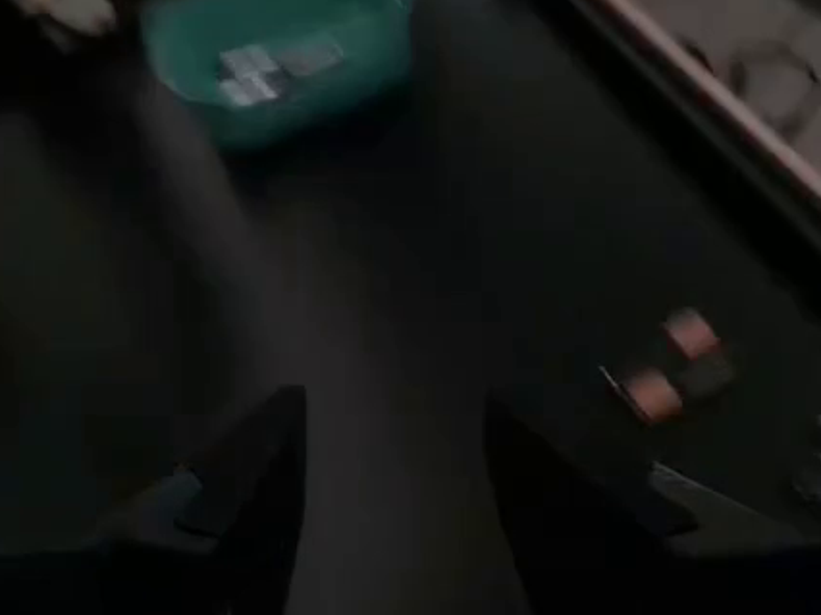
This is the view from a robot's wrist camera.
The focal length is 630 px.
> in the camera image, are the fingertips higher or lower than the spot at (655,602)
higher
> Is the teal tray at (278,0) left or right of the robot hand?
left
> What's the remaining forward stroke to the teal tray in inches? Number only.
14.7
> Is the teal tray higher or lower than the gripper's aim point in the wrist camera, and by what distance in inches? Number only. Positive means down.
-3.9
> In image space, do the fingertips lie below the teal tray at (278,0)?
yes
